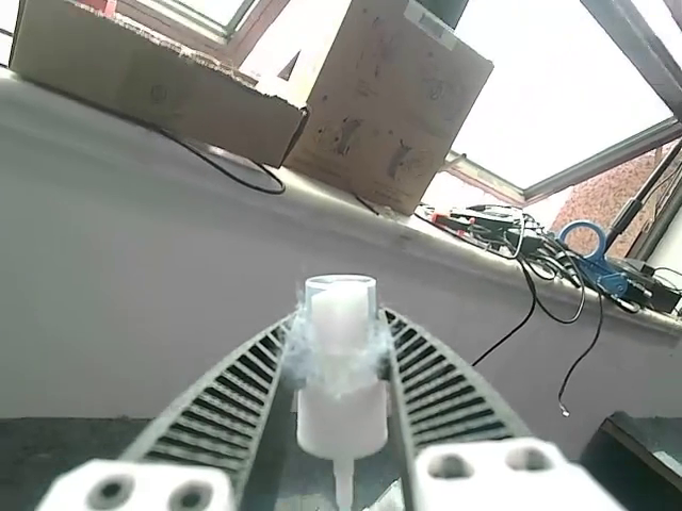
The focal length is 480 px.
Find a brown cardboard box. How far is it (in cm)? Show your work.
Pixel: (394, 93)
Edges: (301, 56), (453, 137)
Span in the image = √((453 − 301)² + (137 − 56)²) = 172 px
True span ≈ 17.8 cm
Depth = focal length × true span ÷ span in the image = 480 × 17.8 ÷ 172 = 49.7 cm
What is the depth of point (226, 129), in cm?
35.8
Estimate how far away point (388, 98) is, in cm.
46.5
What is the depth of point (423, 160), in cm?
51.4
